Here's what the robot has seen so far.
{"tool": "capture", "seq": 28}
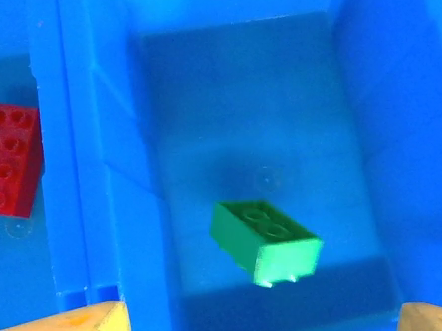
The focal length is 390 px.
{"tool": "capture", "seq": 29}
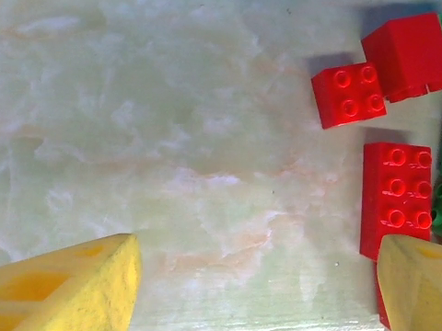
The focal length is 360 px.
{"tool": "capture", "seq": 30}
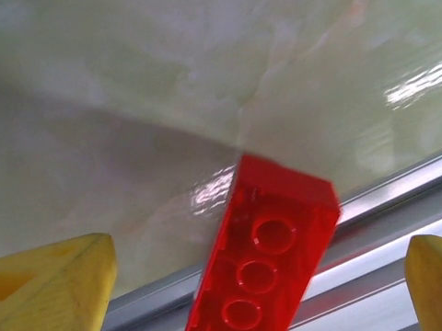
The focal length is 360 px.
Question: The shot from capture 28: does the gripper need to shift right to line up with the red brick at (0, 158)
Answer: No.

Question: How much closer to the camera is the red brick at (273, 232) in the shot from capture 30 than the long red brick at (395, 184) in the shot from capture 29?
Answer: 8.3 centimetres.

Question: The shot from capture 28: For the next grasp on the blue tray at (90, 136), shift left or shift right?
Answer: Left.

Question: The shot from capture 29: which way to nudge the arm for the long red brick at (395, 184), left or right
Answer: Right.

